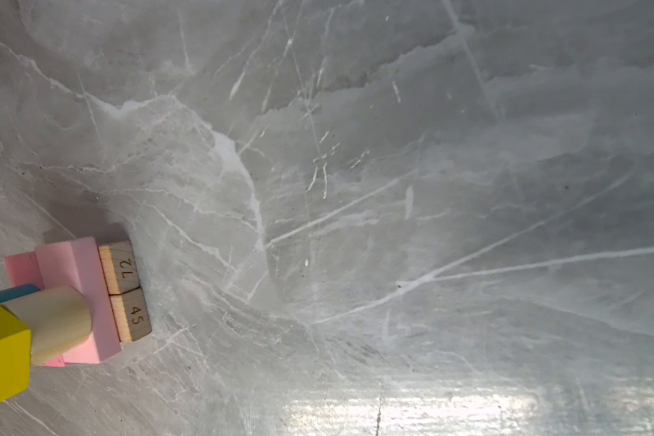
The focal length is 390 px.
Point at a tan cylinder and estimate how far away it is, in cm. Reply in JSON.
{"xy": [53, 312], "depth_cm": 18.0}
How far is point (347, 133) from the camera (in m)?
0.151
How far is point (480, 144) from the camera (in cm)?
13.3
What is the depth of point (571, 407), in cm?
13.9
